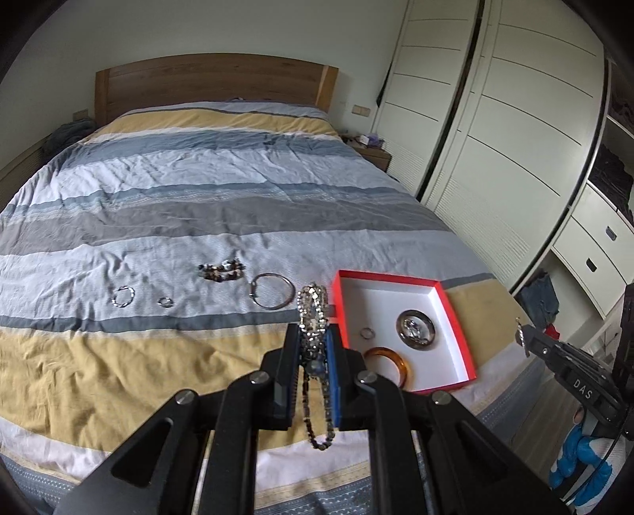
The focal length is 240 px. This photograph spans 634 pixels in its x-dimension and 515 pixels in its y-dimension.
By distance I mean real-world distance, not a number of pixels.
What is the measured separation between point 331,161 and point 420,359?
0.866 m

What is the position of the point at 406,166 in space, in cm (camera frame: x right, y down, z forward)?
(70.3, -76.2, 163.8)

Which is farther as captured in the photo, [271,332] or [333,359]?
[271,332]

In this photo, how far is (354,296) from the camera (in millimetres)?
402

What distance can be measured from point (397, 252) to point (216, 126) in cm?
115.6

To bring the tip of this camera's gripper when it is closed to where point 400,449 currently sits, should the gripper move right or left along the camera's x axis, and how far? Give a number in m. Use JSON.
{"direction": "right", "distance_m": 0.023}

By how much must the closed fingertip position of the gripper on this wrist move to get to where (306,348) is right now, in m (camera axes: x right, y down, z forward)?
(-0.003, 0.003, -0.023)

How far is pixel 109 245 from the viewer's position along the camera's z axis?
35.0 cm

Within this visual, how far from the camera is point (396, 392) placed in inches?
2.74

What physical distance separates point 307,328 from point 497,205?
137.9 cm

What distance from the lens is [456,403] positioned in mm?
60

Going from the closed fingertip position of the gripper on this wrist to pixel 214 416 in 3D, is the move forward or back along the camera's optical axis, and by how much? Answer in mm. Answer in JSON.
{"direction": "back", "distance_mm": 69}

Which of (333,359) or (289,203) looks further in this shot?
(289,203)

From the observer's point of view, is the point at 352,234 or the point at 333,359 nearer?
the point at 333,359

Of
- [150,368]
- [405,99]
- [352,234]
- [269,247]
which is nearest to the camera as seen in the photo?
[150,368]

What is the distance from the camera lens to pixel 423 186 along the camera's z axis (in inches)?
61.17

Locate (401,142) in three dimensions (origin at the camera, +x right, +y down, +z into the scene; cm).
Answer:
(68.5, -97.9, 164.4)

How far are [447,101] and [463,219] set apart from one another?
806mm

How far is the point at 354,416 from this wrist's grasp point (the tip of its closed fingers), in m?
0.067

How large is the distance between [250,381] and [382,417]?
0.147 ft

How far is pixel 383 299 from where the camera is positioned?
0.411m

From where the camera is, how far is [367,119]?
1862 mm

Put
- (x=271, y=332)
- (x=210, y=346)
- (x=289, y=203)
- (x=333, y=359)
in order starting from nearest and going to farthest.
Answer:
(x=333, y=359) → (x=210, y=346) → (x=271, y=332) → (x=289, y=203)

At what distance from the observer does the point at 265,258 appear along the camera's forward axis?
423 millimetres

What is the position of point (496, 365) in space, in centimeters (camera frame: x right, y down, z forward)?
(33.9, 18.3, 33.1)

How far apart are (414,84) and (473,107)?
0.592m

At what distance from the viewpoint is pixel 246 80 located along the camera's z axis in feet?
4.255
